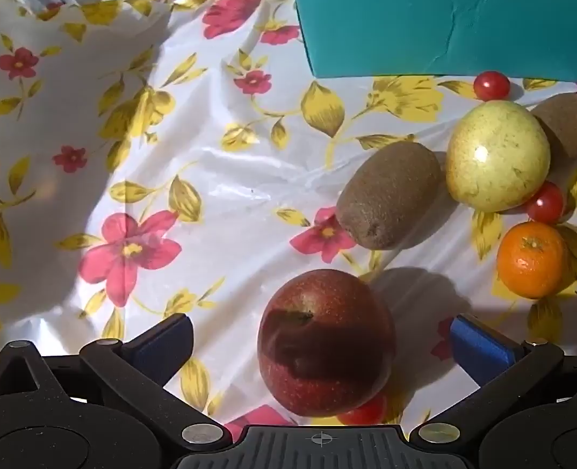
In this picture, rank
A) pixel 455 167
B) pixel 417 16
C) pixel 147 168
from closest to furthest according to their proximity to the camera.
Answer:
pixel 455 167, pixel 417 16, pixel 147 168

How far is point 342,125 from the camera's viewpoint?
10.77 inches

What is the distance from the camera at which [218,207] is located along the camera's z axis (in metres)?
0.263

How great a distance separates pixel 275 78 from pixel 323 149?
87 millimetres

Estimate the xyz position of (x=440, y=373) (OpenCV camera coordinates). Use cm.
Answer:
(7.8, 7.4, 19.2)

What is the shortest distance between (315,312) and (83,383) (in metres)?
0.099

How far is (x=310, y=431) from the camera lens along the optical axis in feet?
0.209

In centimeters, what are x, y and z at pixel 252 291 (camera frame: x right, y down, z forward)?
(-2.1, 3.3, 23.3)

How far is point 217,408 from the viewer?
0.679 feet

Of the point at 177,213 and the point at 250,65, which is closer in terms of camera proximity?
the point at 177,213

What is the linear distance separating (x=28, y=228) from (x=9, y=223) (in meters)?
0.018

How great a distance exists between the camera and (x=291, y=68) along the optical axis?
310mm

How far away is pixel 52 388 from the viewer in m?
0.070

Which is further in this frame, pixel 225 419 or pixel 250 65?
pixel 250 65

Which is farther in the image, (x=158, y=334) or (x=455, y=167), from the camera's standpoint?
(x=455, y=167)

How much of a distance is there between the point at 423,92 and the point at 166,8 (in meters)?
0.291

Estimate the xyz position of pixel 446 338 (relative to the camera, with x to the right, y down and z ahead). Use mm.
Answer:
(84, 57, 199)

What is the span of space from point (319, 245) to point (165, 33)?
298 mm

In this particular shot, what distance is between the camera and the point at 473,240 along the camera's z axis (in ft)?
0.712

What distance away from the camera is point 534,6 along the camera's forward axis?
19.7 cm

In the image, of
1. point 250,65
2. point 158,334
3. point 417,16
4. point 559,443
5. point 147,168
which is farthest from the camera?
point 250,65

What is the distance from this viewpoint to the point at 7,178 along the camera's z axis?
27.7 centimetres

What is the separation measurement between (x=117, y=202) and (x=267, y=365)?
18.5 cm
